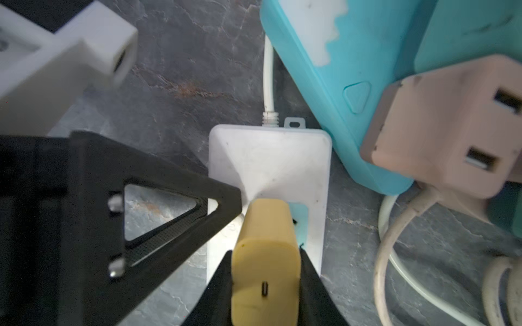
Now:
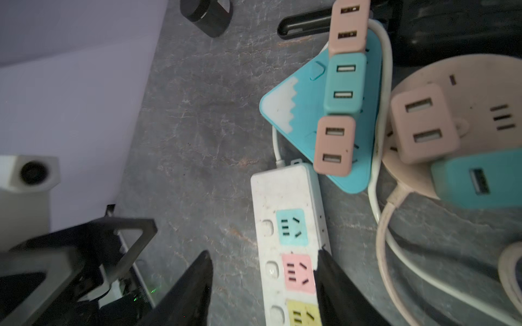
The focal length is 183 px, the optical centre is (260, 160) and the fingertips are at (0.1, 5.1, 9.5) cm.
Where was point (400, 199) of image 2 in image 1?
[427, 207]
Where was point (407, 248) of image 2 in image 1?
[402, 251]
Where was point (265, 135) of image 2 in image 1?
[242, 50]
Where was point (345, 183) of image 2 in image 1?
[384, 180]
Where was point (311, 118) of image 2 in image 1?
[370, 55]
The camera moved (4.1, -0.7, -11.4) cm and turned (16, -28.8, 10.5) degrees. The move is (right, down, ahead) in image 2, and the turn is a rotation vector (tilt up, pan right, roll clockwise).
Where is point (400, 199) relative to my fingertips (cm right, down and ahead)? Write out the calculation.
Match in image 1: (427, 207)
Lens distortion: small
Without the rotation = (427, 207) rotated by (-16, 28.8, -10.5) degrees = (941, 286)
Disparity in x = 941 - 400 = 541 px
Pixels from centre = 941 - 260 = 681 px
Depth = (focal length × move right - pixels from centre × move ahead) / disparity = (183 × 4.1 - 681 × (-11.4)) / 541 = (750.3 - (-7763.4)) / 541 = 8513.7 / 541 = 15.7 cm
Right of the camera ≈ 12.0 cm
Down from the camera ≈ 3.1 cm
From the fingertips = (right, down, depth) - fingertips = (12.0, 3.1, 15.7) - (0.1, 5.1, 9.5) = (11.9, -2.0, 6.2) cm
Between the fingers? no
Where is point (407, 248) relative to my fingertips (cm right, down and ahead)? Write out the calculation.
Match in image 1: (402, 251)
Lens distortion: small
Without the rotation = (402, 251) rotated by (-16, 28.8, -10.5) degrees = (917, 431)
Disparity in x = 917 - 407 = 510 px
Pixels from centre = 917 - 260 = 657 px
Depth = (focal length × move right - pixels from centre × move ahead) / disparity = (183 × 4.1 - 657 × (-11.4)) / 510 = (750.3 - (-7489.8)) / 510 = 8240.1 / 510 = 16.2 cm
Right of the camera ≈ 13.0 cm
Down from the camera ≈ 7.3 cm
From the fingertips = (right, down, depth) - fingertips = (13.0, 7.3, 16.2) - (0.1, 5.1, 9.5) = (12.9, 2.2, 6.7) cm
Between the fingers? no
